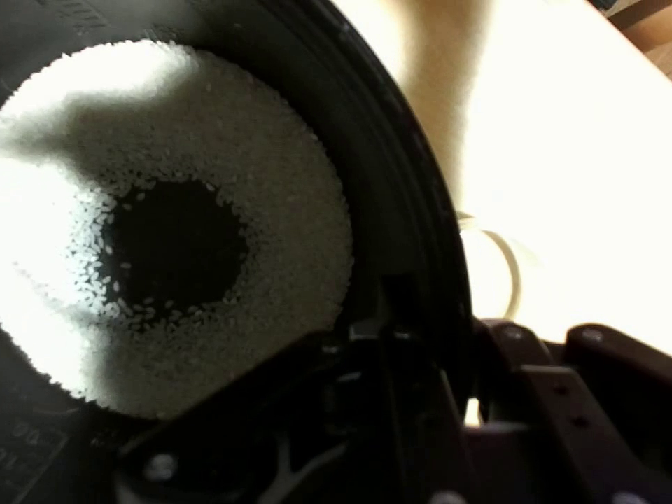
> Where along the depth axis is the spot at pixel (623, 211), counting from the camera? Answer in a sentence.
It's 43.6 cm away.
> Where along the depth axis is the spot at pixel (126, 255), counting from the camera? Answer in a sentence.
It's 22.1 cm away.
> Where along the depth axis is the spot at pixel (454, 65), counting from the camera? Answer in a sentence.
It's 40.9 cm away.
